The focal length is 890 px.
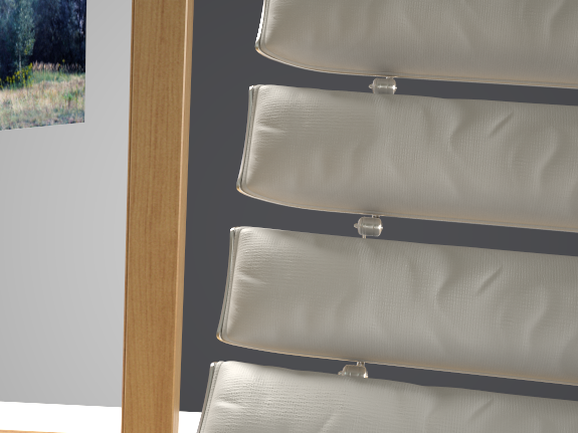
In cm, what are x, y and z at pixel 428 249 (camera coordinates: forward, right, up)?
(90, 14, -3)

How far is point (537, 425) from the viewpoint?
0.81 meters

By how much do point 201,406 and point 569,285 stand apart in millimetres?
796

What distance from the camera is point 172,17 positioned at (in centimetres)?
136

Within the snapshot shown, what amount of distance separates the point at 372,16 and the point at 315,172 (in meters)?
0.18

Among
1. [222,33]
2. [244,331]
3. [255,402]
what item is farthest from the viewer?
[222,33]

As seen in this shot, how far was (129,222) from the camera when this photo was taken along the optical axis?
141 cm

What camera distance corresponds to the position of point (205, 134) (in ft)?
4.61

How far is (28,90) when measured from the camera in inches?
988

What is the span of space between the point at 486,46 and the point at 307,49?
0.63ft

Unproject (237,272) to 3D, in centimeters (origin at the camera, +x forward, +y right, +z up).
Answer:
(93, -5, -6)

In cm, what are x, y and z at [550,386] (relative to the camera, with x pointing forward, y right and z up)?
(146, 43, -28)

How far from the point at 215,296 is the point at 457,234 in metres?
0.40

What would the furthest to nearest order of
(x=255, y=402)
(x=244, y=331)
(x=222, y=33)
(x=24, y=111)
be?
(x=24, y=111), (x=222, y=33), (x=244, y=331), (x=255, y=402)

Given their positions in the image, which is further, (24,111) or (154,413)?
(24,111)

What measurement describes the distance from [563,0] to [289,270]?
40 centimetres

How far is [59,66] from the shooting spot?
26522 millimetres

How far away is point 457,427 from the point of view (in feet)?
2.67

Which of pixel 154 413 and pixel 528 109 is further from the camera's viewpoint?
pixel 154 413

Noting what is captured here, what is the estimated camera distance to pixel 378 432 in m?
0.82

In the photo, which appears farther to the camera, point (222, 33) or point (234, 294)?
point (222, 33)

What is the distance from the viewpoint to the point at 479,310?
0.86 meters

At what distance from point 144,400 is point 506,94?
76 centimetres
